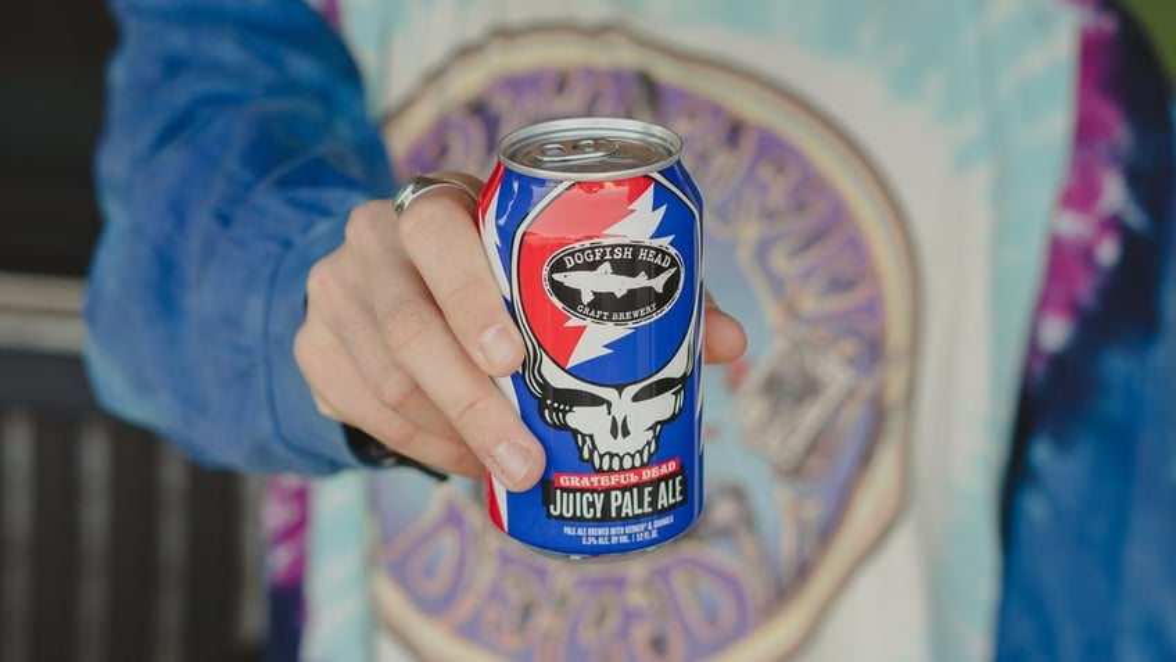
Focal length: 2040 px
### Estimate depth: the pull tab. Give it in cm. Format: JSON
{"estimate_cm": 60.0}

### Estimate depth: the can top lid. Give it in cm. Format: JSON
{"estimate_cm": 60.0}

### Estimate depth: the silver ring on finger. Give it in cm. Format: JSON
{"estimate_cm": 59.5}

